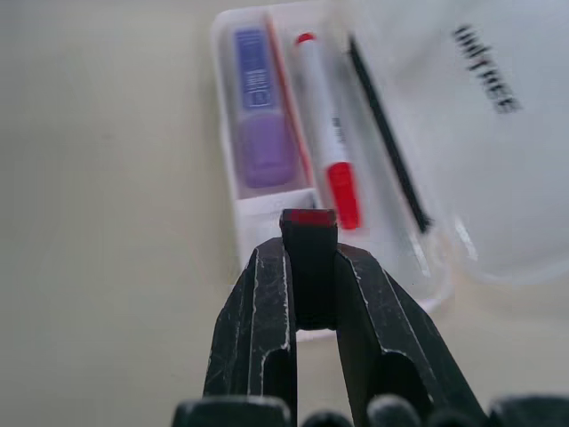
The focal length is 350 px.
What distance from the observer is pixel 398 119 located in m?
0.18

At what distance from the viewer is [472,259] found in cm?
14.8

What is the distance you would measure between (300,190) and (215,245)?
48mm

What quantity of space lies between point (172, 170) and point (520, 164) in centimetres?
16.0

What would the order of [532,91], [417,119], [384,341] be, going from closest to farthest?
1. [384,341]
2. [532,91]
3. [417,119]

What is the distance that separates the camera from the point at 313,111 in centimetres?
19.0

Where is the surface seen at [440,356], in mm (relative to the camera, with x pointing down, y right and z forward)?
(24, 27, 59)

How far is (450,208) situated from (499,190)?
0.02 meters

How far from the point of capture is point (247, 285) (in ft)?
0.23

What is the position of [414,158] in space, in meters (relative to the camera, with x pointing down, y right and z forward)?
(-0.028, 0.066, 0.174)

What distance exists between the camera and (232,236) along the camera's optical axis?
0.17 meters

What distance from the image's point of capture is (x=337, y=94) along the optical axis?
0.20 meters

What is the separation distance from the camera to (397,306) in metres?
0.07

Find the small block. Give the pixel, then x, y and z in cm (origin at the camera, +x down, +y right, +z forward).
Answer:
(310, 258), at (1.1, 0.7, 8.5)

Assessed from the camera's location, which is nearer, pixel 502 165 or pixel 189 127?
pixel 502 165

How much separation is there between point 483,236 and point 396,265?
0.124 ft

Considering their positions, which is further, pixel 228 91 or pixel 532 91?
pixel 228 91

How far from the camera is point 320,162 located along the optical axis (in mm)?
179
